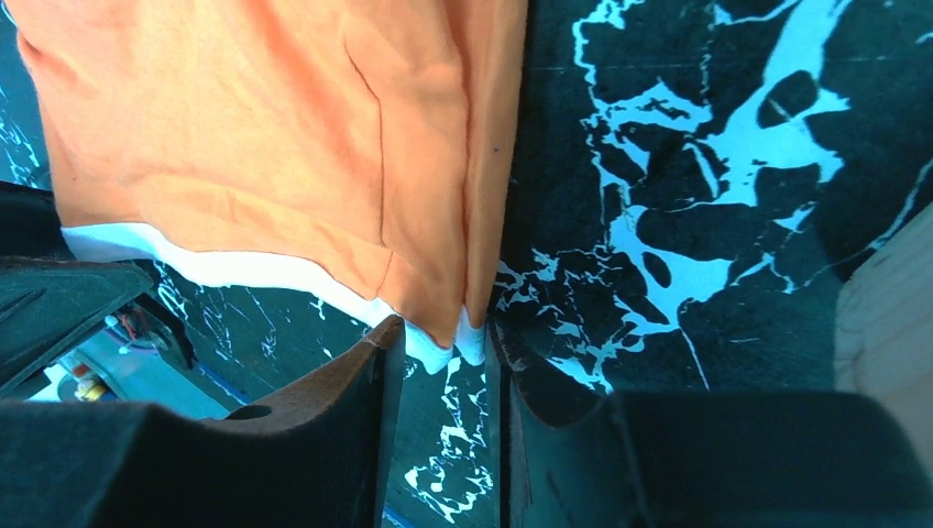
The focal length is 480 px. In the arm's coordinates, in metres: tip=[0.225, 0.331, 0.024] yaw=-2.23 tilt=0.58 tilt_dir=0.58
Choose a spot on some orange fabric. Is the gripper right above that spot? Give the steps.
Orange fabric: pixel (286, 127)
Going straight down, the gripper lands at: (442, 325)
Error right in the image ≈ -0.048 m
Error up in the image ≈ 0.055 m
Image right, in the arm's axes = (cos(yaw), sin(yaw)) = (cos(-2.23), sin(-2.23)) = (-0.612, -0.790)
Image up, in the arm's axes = (-sin(yaw), cos(yaw)) = (0.790, -0.612)
Move = error right × image right + error up × image up = -0.048 × (-0.612, -0.790) + 0.055 × (0.790, -0.612) = (0.073, 0.004) m
Target = tip + move = (0.225, 0.331) + (0.073, 0.004) = (0.298, 0.335) m
Distance to move = √(0.073² + 0.004²) = 0.073 m
Lined up (within 0.02 m)? 0.073 ≥ 0.02, so no
